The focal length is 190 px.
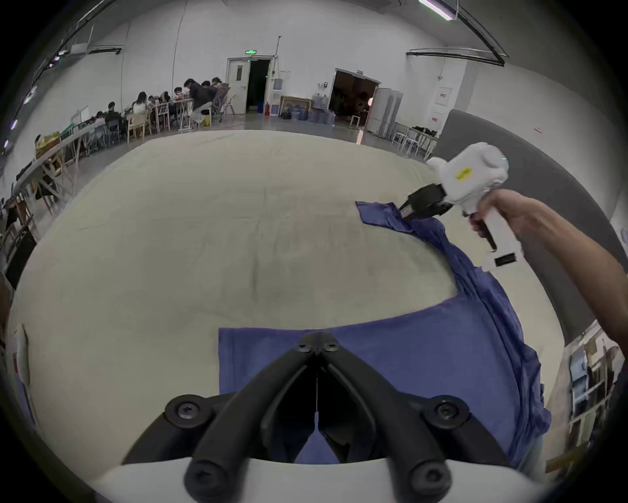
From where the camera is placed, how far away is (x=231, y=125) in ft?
11.129

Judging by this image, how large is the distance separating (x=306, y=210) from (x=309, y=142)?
1.996ft

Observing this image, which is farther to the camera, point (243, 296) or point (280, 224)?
point (280, 224)

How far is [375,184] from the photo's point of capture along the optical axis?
55.3 centimetres

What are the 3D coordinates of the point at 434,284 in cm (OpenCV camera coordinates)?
(21.7, 5.8, 29.0)

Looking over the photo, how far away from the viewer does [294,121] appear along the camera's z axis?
4.683 m

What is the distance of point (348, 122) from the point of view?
6.089 metres

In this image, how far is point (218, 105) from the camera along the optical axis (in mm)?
3158

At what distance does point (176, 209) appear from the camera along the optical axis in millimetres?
306

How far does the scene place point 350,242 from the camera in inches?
12.79

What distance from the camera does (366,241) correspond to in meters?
0.335

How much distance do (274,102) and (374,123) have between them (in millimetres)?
3444

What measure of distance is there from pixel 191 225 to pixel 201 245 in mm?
62

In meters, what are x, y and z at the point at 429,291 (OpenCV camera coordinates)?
(0.197, 0.068, 0.276)

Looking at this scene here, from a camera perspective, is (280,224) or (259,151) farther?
(259,151)

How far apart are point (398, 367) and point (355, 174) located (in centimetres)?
56.3

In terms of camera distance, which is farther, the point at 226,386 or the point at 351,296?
the point at 351,296

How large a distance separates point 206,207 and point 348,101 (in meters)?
7.555

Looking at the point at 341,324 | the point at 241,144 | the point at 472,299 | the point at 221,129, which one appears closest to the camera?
the point at 341,324

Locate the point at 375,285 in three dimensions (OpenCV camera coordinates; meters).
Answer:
(0.091, 0.049, 0.267)

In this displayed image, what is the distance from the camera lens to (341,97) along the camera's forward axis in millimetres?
5194

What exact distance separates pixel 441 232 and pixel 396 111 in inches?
262.08

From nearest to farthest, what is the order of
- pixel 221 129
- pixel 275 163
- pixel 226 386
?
1. pixel 226 386
2. pixel 275 163
3. pixel 221 129
